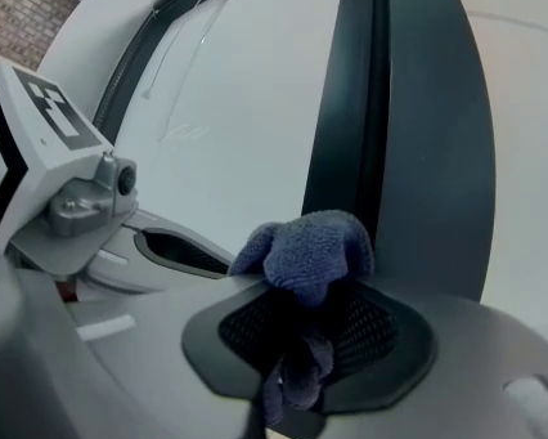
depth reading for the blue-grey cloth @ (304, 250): 8.1 cm.
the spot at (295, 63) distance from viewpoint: 22.4 cm.
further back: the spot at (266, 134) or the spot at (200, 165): The spot at (200, 165).
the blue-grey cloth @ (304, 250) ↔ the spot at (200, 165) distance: 28.7 cm.
